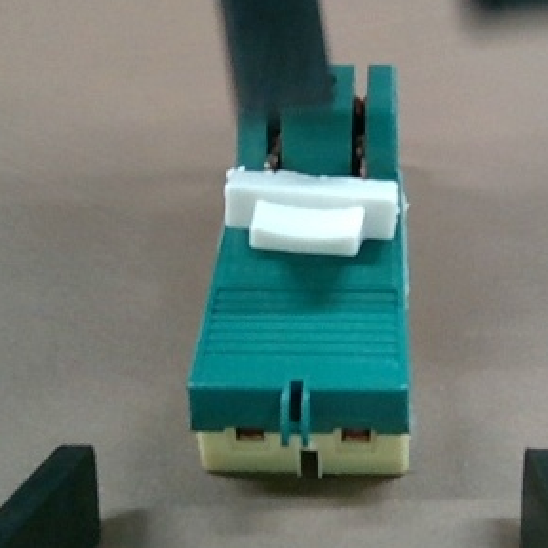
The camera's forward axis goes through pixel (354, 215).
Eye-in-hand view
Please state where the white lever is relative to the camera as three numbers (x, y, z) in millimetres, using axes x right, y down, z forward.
(-9, 0, 165)
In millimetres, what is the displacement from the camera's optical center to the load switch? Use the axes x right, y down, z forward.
(-10, 24, 152)
